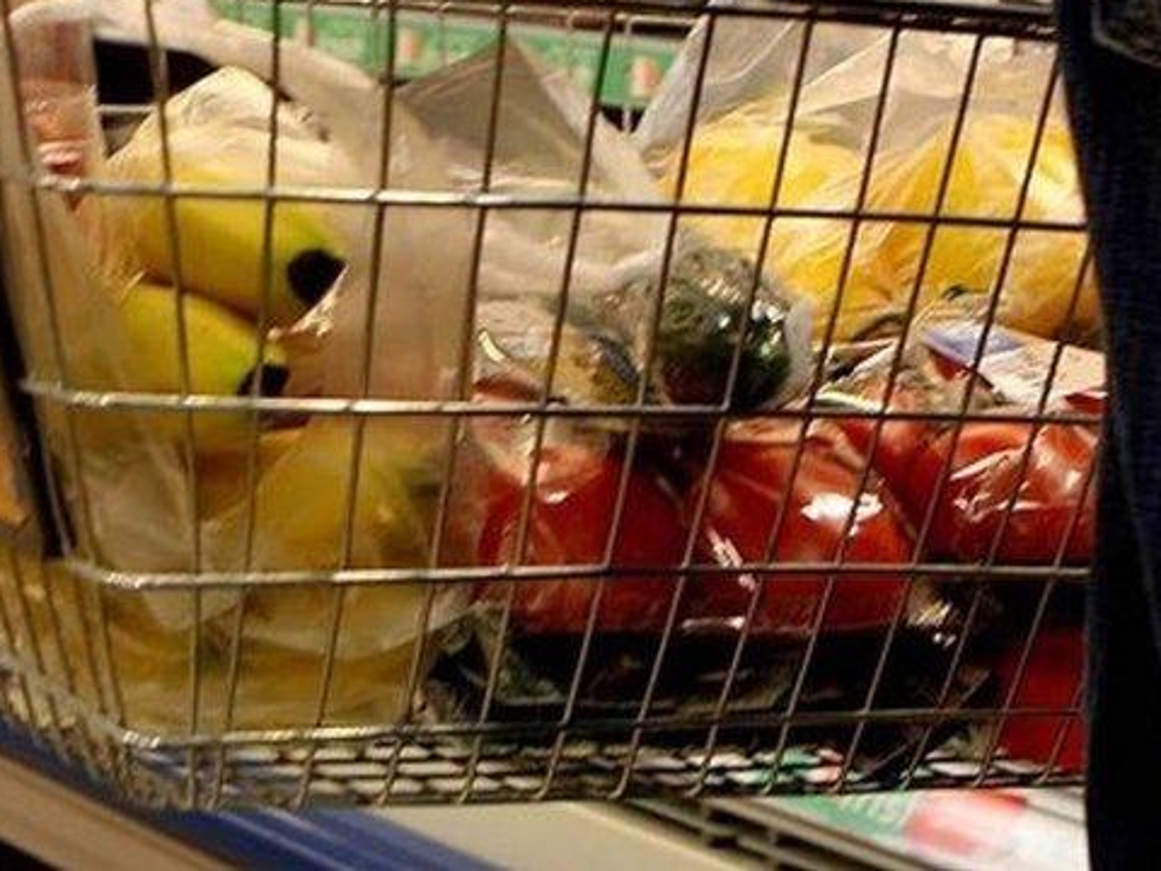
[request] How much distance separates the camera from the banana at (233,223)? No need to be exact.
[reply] approx. 115 centimeters
